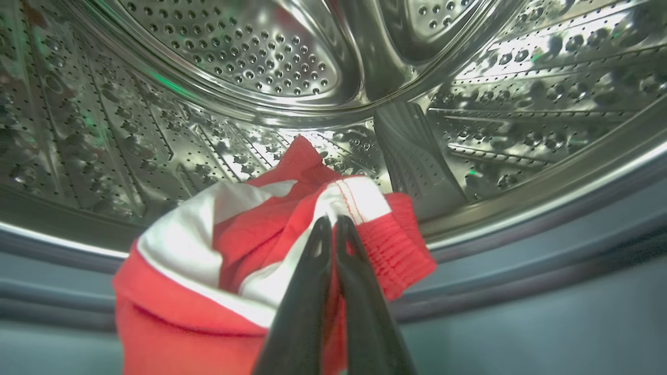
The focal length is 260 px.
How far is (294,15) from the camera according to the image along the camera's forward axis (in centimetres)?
27.5

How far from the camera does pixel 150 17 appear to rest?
26.1cm

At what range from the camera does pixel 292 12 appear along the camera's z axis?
0.273 meters

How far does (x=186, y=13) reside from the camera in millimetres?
264

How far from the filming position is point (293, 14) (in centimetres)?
27.4

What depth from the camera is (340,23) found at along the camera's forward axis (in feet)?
0.920
